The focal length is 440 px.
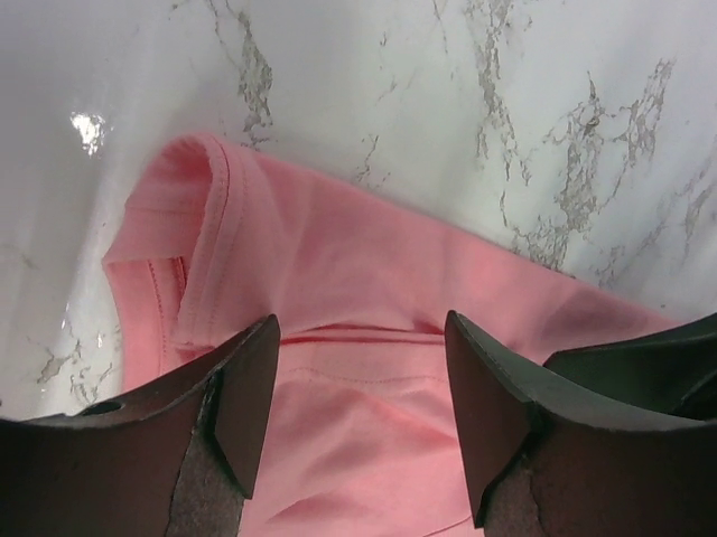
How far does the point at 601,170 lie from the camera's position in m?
0.219

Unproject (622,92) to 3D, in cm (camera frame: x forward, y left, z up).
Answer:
(20.7, -12.3, 8.5)

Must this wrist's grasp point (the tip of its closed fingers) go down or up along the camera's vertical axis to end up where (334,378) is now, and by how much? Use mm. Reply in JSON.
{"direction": "down", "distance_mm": 26}

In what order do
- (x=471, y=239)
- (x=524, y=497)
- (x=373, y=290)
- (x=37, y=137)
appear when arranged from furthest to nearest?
(x=471, y=239)
(x=373, y=290)
(x=37, y=137)
(x=524, y=497)

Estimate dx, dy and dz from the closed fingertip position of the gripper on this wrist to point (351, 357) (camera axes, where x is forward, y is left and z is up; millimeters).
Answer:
(29, 4, -17)

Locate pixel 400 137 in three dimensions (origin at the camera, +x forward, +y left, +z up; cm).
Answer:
(17.1, -1.4, 5.2)

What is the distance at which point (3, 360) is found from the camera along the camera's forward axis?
14.3cm

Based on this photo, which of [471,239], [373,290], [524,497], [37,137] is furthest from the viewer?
[471,239]

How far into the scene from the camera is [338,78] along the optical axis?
15.5cm

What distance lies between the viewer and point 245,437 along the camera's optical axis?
0.108 metres

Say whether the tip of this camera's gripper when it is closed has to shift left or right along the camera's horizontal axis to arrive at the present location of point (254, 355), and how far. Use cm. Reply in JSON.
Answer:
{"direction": "left", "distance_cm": 2.7}

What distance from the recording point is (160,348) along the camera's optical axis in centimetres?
15.8

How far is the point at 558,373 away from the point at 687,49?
173mm

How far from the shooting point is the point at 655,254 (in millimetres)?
259

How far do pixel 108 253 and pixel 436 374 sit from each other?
5.44 inches

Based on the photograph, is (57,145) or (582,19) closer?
(57,145)

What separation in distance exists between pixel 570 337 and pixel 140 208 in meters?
0.226

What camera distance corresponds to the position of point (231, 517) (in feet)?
0.317

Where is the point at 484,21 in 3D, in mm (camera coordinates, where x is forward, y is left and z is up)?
(168, -46, 96)

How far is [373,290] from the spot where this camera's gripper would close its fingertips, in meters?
0.027

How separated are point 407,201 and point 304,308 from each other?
0.204 feet

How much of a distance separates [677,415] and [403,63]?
0.216m

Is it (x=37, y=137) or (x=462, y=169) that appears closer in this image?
(x=37, y=137)

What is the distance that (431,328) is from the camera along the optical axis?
7.64 inches

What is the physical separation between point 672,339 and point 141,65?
24.7cm

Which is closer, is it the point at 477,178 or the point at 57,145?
the point at 57,145

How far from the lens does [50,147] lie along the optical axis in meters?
0.129
